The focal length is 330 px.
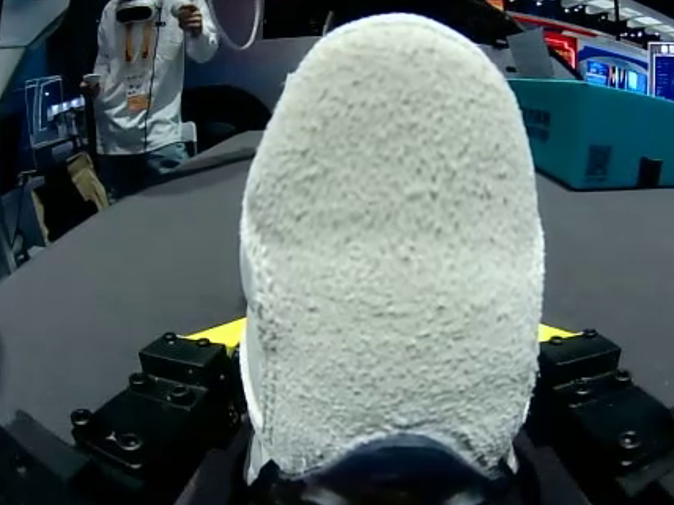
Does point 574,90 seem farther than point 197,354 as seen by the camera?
Yes

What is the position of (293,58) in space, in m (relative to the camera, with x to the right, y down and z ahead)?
(-0.373, -1.457, 2.237)

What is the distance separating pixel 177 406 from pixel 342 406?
39 millimetres

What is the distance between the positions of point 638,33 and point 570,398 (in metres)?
7.787

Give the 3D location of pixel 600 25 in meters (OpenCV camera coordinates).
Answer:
(4.989, -4.176, 3.736)

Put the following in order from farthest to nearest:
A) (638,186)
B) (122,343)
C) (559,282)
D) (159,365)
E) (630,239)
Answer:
(638,186) > (630,239) > (559,282) > (122,343) > (159,365)

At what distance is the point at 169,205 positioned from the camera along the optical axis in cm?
37.1

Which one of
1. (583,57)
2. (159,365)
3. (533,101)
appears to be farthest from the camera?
(583,57)

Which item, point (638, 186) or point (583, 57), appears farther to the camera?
point (583, 57)

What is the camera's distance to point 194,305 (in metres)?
0.198

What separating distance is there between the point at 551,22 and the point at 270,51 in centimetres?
540.6

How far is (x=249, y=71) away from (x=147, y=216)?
2435 millimetres

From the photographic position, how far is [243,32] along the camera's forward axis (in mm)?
2145

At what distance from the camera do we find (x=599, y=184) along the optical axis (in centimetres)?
33.1

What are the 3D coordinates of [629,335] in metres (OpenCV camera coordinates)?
(0.158, 0.056, 0.130)

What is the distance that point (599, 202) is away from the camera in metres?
0.300

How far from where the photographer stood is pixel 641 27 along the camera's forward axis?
3244 millimetres

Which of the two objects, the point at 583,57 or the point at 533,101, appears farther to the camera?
the point at 583,57

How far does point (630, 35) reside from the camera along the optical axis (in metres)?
3.471

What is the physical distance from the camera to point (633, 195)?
30.9 cm

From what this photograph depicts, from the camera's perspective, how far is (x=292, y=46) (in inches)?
86.07

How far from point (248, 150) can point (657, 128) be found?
74.5 cm

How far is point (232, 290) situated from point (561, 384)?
0.635 feet
